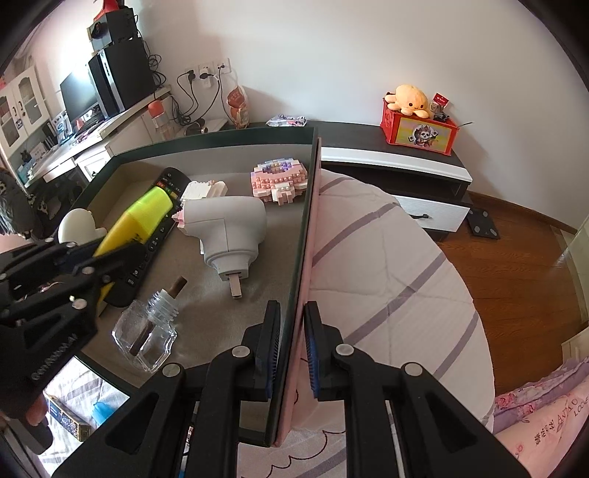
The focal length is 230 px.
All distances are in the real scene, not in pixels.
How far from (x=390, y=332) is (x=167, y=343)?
0.151m

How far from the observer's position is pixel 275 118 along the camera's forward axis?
1.002 meters

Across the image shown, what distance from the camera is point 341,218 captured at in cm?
19.2

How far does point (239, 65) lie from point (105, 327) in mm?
1160

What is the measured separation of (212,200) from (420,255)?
164 mm

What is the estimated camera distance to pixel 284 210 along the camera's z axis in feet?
0.653

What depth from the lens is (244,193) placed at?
22.0cm

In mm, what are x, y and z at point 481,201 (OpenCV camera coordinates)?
(1322, -347, 1127)

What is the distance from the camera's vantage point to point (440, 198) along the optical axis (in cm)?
81.4

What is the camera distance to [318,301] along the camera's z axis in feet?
0.499

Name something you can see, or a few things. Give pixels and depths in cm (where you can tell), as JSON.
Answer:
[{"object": "small blue box", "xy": [66, 419]}, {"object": "small glass bottle", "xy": [147, 331]}, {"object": "striped quilt", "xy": [387, 279], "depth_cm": 15.5}, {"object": "monitor", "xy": [77, 96]}, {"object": "red toy box", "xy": [420, 129], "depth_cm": 74.2}]

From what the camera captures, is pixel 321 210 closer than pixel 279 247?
No

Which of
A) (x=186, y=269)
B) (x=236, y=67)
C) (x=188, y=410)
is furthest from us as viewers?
(x=236, y=67)

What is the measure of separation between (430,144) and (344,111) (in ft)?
1.462

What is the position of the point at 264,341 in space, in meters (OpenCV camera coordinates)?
(-0.010, 0.034, 0.080)

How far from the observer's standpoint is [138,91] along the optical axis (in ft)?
2.298

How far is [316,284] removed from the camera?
0.523ft

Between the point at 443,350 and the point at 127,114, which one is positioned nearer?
the point at 443,350
